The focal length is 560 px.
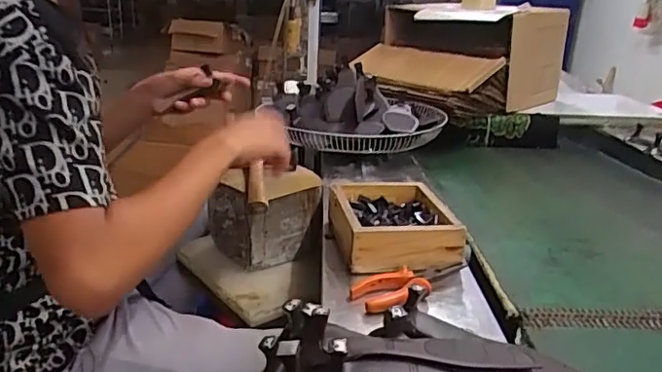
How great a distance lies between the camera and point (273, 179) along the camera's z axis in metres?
0.921

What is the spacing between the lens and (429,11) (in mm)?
1723

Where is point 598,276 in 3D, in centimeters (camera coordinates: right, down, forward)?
(37.9, 12.8, 79.2)

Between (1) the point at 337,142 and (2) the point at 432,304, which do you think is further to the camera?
(1) the point at 337,142

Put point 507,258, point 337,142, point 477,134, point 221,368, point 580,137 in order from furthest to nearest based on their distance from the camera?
point 580,137
point 477,134
point 337,142
point 507,258
point 221,368

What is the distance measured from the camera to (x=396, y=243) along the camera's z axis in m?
0.707

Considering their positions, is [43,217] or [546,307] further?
[546,307]

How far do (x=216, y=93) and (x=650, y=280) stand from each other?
2.295 feet

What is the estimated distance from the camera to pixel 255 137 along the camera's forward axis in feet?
2.393

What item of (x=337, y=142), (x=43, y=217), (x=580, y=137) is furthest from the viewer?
(x=580, y=137)

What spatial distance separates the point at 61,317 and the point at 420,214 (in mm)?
488

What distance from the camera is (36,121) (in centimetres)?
53.5

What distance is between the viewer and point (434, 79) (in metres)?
1.615

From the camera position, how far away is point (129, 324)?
70.4 centimetres

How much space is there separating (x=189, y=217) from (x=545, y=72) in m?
1.499

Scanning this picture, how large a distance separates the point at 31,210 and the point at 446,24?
142.4cm

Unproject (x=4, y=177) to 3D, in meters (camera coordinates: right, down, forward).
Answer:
(-0.312, -0.008, 0.533)

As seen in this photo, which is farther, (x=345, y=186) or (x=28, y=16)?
(x=345, y=186)

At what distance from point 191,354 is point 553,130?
4.517 ft

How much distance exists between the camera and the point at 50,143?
0.536m

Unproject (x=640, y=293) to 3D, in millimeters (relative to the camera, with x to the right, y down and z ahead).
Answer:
(425, 148, 766)

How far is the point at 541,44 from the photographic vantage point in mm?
1705

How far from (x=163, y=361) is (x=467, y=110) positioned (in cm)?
110.3
